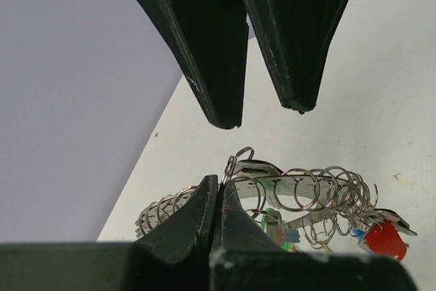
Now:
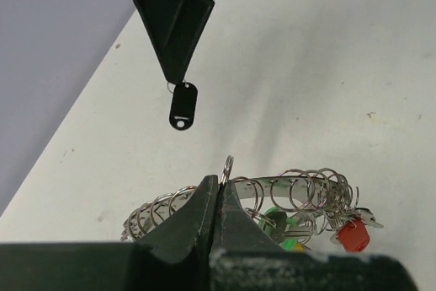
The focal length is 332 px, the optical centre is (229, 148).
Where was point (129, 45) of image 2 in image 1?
[166, 133]
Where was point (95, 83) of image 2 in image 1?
[139, 171]
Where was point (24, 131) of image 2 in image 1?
[80, 223]
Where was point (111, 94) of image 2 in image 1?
[153, 180]
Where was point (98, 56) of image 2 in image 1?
[140, 146]
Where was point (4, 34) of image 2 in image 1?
[61, 141]
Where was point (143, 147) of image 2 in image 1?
hidden
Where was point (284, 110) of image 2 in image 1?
hidden
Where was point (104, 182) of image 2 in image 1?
hidden
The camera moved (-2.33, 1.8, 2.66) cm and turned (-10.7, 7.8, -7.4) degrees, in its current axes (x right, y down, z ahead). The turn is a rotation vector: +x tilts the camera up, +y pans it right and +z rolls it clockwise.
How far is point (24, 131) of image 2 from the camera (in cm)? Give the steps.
Match in image 1: (80, 223)
Lens distortion: small
Corrected for the turn = (80, 223) rotated by (10.7, -7.8, 7.4) degrees = (20, 139)
Parallax in y = 139 - 131 = 8 px, too small to triangulate
Depth by eye ~ 63.1 cm
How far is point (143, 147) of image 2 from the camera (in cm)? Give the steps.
Match in image 1: hidden, so can't triangulate
Depth by eye ~ 52.2 cm
